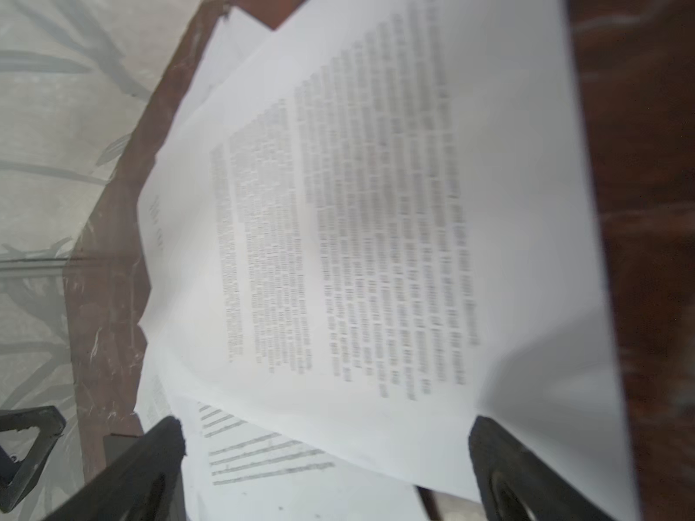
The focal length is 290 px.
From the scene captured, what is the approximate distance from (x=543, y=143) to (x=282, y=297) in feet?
0.45

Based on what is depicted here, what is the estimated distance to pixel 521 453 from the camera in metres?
0.08

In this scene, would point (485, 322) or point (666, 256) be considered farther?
point (485, 322)

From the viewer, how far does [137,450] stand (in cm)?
7.2

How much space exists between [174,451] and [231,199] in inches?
5.89

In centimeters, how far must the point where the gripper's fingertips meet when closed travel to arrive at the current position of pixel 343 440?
6.3

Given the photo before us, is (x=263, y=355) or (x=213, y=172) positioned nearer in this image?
(x=263, y=355)

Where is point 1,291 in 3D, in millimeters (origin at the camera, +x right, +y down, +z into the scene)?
(-743, 63, 566)

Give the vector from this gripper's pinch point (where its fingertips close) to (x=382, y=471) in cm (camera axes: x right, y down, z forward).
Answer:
(2.5, 3.8, 4.0)

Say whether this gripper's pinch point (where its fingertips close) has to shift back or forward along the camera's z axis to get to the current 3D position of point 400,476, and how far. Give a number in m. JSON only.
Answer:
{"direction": "forward", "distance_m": 0.035}

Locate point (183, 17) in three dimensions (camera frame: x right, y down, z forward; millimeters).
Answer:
(-143, -198, 246)

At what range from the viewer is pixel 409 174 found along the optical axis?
4.82 inches

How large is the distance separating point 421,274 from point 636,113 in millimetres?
73

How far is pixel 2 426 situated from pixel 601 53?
0.33 metres

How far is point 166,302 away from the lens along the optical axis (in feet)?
0.87

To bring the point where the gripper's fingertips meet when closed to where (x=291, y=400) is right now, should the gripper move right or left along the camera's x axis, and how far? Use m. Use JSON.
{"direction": "left", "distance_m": 0.024}

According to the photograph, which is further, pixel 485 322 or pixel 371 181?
pixel 371 181

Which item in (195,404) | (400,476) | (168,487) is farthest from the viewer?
(195,404)

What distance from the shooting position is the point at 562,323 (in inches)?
3.77

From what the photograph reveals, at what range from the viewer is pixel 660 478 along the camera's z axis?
8.5 centimetres

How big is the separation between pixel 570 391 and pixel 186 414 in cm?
27.8

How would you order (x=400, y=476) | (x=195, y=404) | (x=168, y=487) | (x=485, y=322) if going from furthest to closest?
(x=195, y=404) > (x=400, y=476) > (x=485, y=322) > (x=168, y=487)

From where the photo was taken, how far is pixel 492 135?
0.10m

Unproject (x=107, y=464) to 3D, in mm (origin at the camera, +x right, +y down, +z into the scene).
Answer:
(-381, 302, 429)

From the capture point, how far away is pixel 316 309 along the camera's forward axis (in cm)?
15.5

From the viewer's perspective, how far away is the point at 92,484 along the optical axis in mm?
63

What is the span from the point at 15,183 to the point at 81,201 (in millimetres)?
86
